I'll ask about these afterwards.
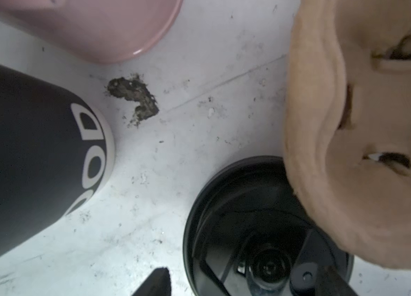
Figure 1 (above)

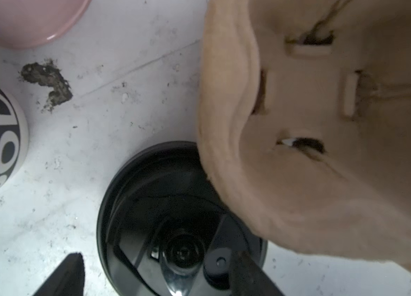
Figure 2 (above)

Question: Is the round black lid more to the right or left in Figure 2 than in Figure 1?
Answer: Left.

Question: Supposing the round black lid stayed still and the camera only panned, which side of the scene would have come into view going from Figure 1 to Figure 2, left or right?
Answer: Right.

